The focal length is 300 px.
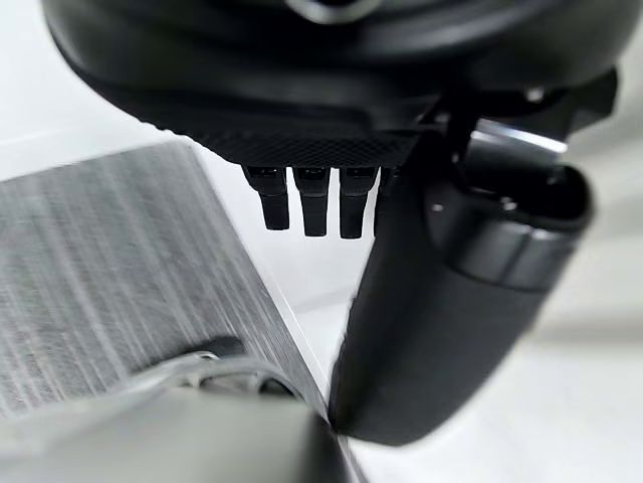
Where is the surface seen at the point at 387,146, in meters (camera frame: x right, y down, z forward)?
(0.010, -0.023, 0.062)

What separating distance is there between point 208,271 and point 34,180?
32.3 cm

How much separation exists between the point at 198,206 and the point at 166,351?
27.4 cm

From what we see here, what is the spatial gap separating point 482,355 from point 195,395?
118mm

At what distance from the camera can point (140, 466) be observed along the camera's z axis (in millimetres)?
85

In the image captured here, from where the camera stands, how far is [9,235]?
1.566ft

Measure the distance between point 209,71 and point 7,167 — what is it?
0.664 meters

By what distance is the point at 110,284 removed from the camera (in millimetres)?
511

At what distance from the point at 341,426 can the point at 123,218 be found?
0.618 m

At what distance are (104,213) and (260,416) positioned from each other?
59.6cm

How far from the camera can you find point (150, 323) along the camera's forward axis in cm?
51.8

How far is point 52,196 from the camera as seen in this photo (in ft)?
1.676

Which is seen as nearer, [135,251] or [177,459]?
[177,459]

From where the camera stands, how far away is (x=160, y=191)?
57.4 centimetres

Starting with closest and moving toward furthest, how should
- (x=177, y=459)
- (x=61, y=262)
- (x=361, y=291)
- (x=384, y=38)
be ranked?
(x=384, y=38)
(x=361, y=291)
(x=177, y=459)
(x=61, y=262)

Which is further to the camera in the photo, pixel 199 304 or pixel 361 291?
pixel 199 304

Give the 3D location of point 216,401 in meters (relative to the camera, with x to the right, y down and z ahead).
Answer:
(-0.047, 0.057, 0.118)

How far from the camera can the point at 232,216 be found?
1.978 feet

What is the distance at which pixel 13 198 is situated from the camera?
490mm

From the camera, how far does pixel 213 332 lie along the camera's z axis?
0.549 m

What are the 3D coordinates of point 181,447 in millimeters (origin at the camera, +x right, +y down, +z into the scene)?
(-47, 58, 91)

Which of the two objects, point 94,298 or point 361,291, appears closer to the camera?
point 361,291

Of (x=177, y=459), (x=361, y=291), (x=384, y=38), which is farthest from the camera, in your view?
(x=177, y=459)
